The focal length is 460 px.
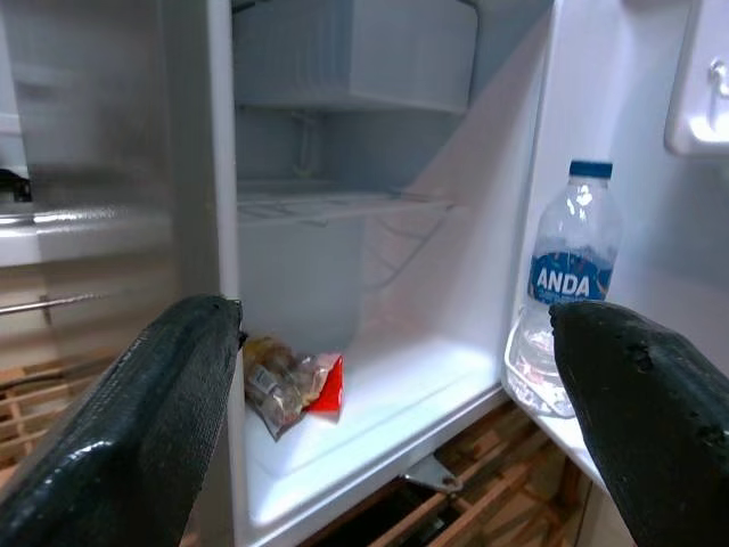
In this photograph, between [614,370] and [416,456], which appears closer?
[614,370]

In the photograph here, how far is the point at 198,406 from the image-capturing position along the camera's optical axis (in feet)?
0.25

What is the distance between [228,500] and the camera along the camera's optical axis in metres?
0.30

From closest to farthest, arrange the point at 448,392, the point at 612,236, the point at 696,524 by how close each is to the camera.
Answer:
the point at 696,524
the point at 612,236
the point at 448,392

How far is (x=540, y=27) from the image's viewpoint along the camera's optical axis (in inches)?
17.45

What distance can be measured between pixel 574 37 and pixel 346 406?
41.3 centimetres

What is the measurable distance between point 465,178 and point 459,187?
13 millimetres

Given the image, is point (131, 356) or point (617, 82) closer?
point (131, 356)

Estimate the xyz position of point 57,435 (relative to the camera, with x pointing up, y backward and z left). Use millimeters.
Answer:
(-21, -58, 38)

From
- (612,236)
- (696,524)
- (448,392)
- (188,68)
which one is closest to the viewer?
(696,524)

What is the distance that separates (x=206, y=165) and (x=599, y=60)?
0.37 metres

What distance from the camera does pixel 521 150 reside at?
19.11 inches

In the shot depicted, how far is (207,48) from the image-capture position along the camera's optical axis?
210 millimetres

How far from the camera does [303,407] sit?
0.45 meters

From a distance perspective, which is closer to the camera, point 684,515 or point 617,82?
point 684,515

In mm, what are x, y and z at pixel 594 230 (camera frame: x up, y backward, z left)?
(29, -354, -178)

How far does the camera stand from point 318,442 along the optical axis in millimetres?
409

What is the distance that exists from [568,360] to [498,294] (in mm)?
456

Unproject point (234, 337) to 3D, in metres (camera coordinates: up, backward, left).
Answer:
(-0.015, -0.098, 0.027)

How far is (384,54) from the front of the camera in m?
0.44

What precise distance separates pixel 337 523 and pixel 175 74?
35.1cm

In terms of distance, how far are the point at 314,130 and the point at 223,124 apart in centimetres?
51.7

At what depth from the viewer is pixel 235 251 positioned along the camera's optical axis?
0.829 ft
